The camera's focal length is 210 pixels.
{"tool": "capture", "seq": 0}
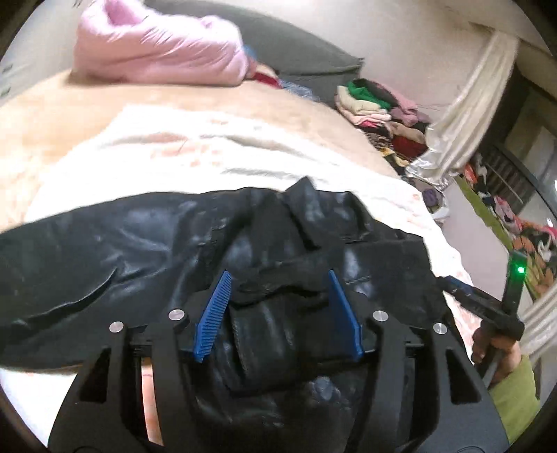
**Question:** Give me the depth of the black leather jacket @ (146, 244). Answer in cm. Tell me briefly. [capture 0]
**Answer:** Roughly 18.3 cm from the viewpoint.

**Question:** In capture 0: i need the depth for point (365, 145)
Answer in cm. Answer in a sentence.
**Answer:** I'd estimate 109.0 cm.

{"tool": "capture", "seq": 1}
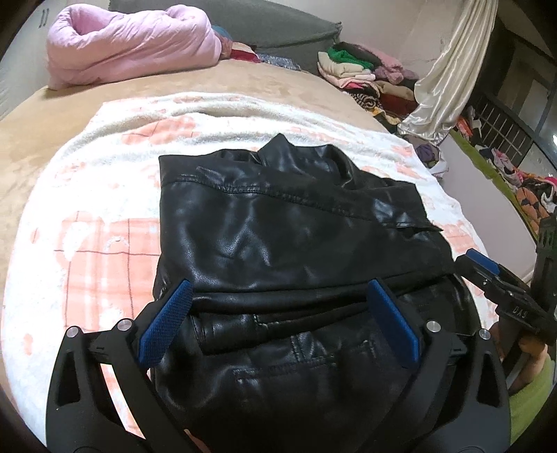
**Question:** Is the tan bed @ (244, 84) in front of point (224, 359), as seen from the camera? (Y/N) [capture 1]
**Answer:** N.

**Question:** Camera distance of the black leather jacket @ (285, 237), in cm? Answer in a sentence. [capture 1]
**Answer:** Its depth is about 19.1 cm.

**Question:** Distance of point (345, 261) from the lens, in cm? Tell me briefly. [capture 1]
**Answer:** Somewhere near 19.6 cm.

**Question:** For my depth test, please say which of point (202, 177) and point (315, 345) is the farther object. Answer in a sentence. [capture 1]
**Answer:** Point (202, 177) is deeper.

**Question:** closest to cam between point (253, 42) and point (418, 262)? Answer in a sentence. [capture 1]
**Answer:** That would be point (418, 262).

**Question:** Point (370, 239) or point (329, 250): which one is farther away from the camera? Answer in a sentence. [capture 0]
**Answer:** It's point (370, 239).

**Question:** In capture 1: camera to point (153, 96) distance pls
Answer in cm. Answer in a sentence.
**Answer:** The camera is 42.2 cm from point (153, 96).

